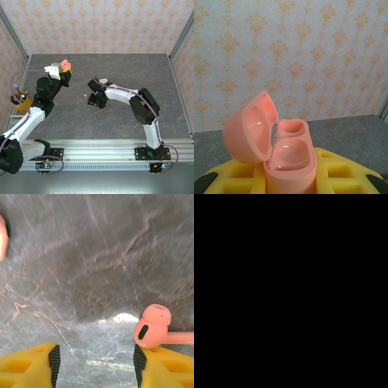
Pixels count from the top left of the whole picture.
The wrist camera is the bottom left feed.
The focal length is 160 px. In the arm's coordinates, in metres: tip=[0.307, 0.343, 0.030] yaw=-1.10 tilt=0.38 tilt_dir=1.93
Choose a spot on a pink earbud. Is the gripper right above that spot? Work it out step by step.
Pink earbud: pixel (152, 327)
Spot straight below the gripper: (103, 337)
Offset right in the picture ≈ 0.028 m
Offset up in the picture ≈ 0.020 m
Picture right, in the arm's axes = (cos(yaw), sin(yaw)) = (cos(-1.10), sin(-1.10)) = (0.454, -0.891)
Picture up, in the arm's axes = (-sin(yaw), cos(yaw)) = (0.891, 0.454)
Move = offset right × picture right + offset up × picture up = 0.028 × (0.454, -0.891) + 0.020 × (0.891, 0.454) = (0.031, -0.016) m
Goal = tip + move = (0.307, 0.343) + (0.031, -0.016) = (0.338, 0.327) m
Distance to move = √(0.031² + (-0.016)²) = 0.035 m
Lined up (within 0.02 m)? 0.035 ≥ 0.02, so no
